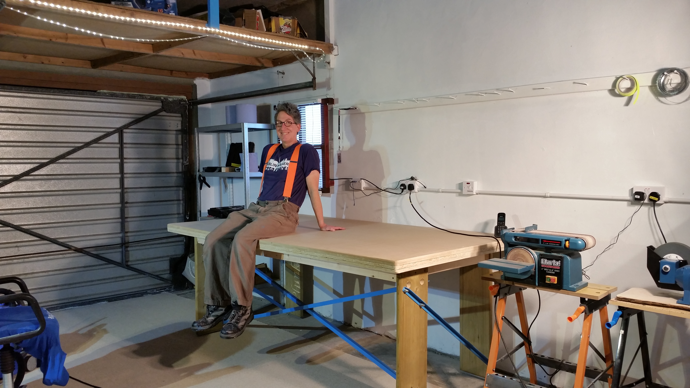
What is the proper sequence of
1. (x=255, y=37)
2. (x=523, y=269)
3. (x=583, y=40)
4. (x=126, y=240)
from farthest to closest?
(x=126, y=240), (x=255, y=37), (x=583, y=40), (x=523, y=269)

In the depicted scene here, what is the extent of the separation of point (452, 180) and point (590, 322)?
1444 millimetres

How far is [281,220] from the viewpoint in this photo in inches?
129

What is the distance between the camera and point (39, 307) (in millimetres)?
2365

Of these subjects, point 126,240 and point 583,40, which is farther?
point 126,240

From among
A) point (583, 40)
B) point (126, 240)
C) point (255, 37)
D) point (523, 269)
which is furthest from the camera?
point (126, 240)

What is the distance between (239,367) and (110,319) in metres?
1.93

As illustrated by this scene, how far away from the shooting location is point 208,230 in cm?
359

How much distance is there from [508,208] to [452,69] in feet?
3.45

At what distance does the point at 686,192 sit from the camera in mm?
2557

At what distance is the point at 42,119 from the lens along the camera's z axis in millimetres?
5082

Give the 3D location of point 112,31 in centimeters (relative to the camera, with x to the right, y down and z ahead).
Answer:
(-177, -125, 377)

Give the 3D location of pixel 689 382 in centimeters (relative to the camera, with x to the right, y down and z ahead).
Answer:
(183, 100, 261)

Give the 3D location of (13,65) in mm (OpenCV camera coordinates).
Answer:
(-3239, -1251, 4812)

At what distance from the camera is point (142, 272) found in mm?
5734

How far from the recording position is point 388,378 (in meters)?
3.28

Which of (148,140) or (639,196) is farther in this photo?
(148,140)

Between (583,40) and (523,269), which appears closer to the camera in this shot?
(523,269)

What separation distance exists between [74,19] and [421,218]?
2.84m

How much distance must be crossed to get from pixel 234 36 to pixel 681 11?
2812 mm

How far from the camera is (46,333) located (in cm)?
247

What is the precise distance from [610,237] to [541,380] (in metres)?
1.00

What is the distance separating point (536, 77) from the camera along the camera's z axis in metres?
3.06
